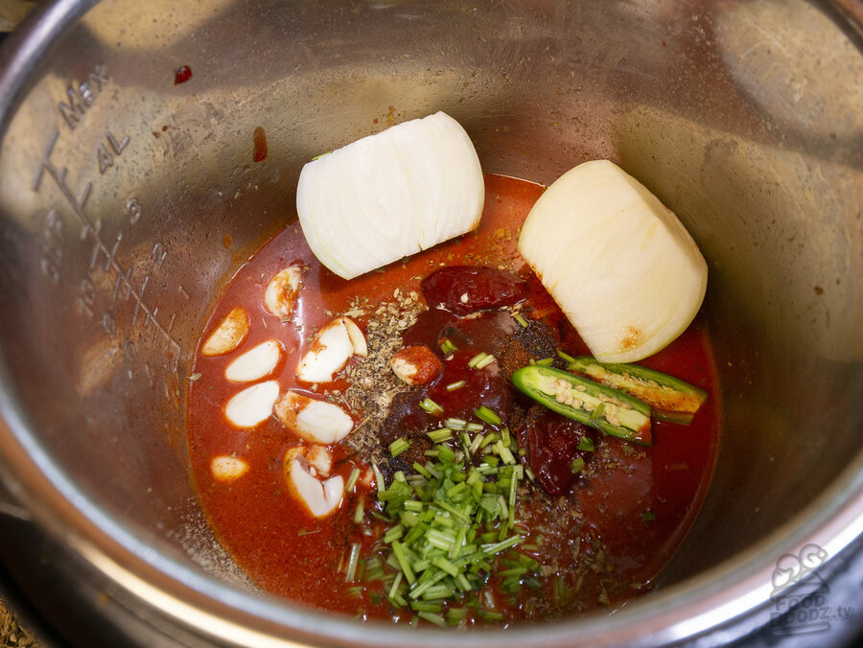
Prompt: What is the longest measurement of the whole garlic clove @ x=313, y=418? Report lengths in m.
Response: 0.031 m.

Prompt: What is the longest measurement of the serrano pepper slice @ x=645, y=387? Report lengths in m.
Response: 0.055 m.

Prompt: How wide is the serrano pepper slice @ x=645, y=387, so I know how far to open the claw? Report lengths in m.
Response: 0.013 m.

